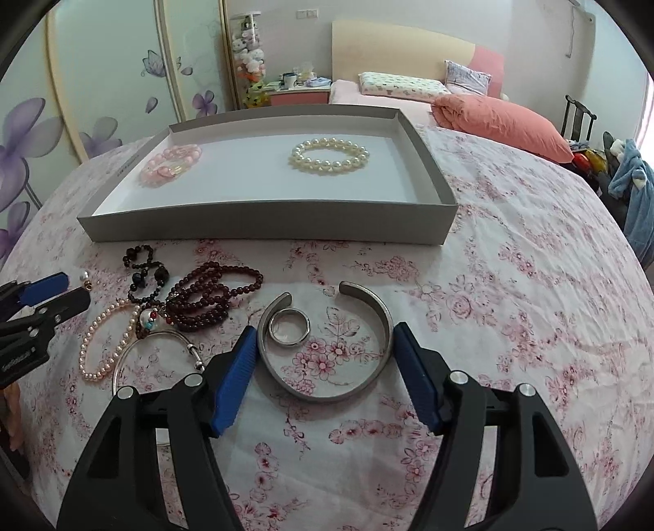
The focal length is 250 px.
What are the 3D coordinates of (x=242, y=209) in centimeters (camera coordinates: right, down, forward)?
(-5.0, -3.3, 14.2)

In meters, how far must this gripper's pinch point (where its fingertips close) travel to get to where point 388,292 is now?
0.041

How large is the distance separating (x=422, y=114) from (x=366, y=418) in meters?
1.505

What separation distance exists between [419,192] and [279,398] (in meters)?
0.180

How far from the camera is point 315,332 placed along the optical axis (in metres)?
0.125

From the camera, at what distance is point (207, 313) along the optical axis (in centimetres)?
12.8

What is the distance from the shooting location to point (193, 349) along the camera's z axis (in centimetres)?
11.7

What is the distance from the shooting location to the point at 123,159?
30.4 cm

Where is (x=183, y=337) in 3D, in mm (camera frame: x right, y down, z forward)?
(-80, 41, 121)

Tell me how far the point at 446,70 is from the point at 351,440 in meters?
2.271

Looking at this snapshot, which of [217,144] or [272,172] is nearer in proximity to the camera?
[272,172]

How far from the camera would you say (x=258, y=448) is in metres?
0.088

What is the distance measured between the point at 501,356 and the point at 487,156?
0.272 meters

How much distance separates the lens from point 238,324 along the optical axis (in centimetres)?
12.8

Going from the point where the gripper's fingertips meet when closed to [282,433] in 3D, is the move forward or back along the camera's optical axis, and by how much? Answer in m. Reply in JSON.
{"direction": "back", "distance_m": 0.036}

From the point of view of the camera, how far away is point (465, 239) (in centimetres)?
16.5

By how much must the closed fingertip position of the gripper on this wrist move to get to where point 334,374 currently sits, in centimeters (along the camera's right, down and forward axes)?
(0.3, 1.5, -1.7)

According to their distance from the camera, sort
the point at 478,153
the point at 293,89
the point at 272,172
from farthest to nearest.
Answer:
the point at 293,89 → the point at 478,153 → the point at 272,172

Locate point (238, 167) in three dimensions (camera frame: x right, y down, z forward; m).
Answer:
(-0.088, -0.098, 0.229)

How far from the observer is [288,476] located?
0.080m

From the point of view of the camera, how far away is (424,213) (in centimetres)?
13.8

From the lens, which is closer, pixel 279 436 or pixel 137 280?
pixel 279 436

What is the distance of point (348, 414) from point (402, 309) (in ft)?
0.205

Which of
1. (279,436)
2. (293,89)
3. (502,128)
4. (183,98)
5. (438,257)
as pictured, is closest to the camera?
(279,436)

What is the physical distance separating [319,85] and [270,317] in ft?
6.384

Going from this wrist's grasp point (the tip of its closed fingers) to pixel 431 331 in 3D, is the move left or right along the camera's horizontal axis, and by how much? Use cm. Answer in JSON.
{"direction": "right", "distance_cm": 5.5}

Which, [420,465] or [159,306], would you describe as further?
[159,306]
